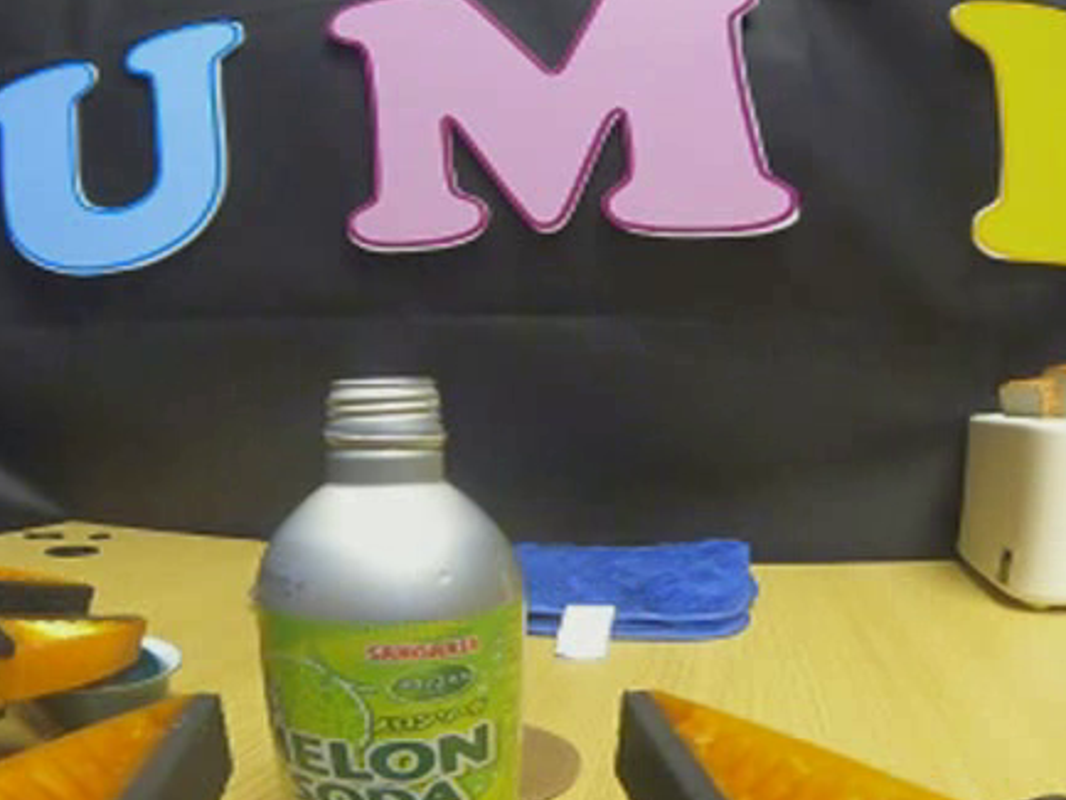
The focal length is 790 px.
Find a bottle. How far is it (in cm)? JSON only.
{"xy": [390, 609], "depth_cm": 16.7}
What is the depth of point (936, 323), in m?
0.526
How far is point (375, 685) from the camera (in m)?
0.169
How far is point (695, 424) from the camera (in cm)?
59.5
